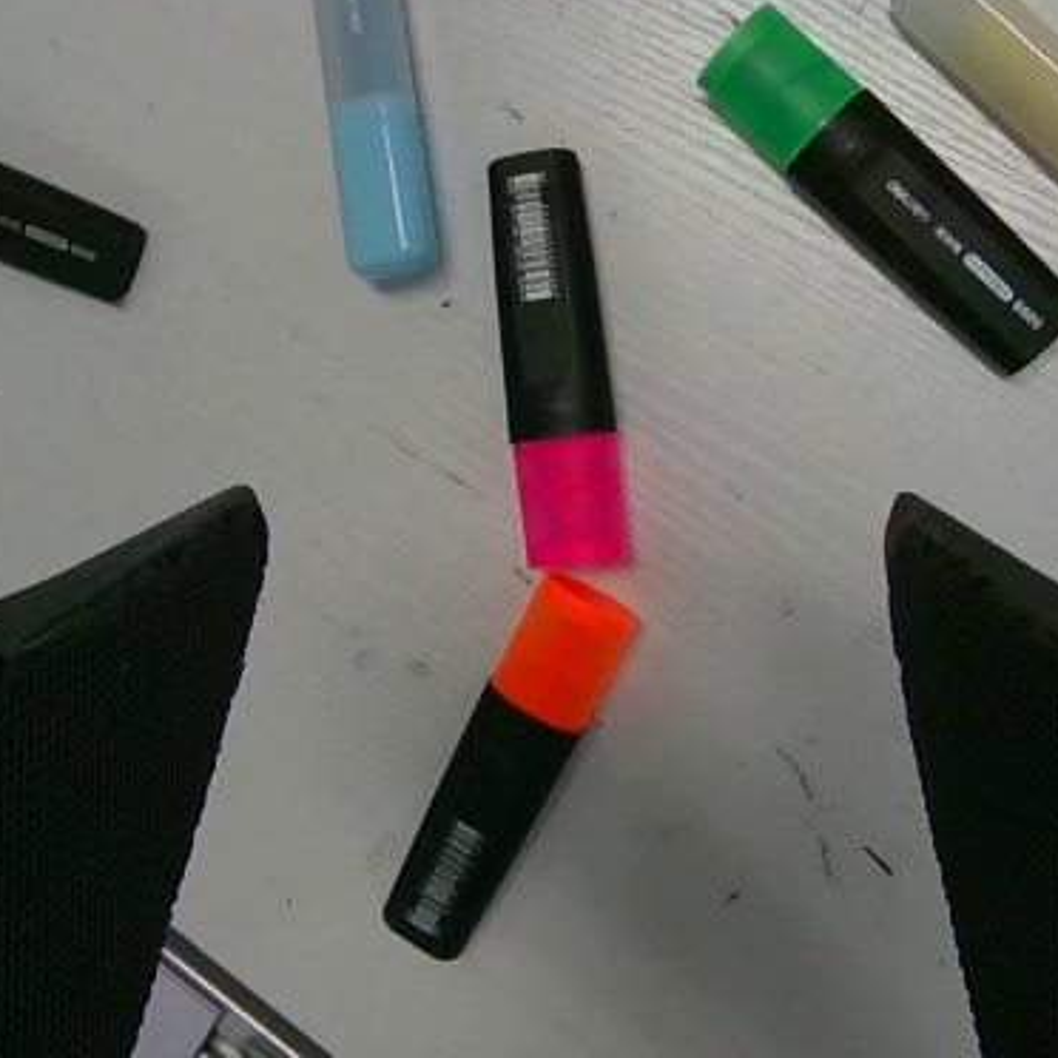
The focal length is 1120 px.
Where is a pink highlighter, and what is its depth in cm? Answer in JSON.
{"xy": [550, 319], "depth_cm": 27.9}
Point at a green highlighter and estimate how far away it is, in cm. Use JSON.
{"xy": [803, 112], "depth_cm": 26.4}
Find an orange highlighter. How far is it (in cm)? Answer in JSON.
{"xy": [538, 703], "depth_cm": 27.7}
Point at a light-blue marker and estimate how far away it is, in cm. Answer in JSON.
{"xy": [373, 118], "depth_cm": 28.8}
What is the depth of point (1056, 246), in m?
0.266
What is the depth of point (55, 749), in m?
0.095
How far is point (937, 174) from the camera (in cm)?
26.0
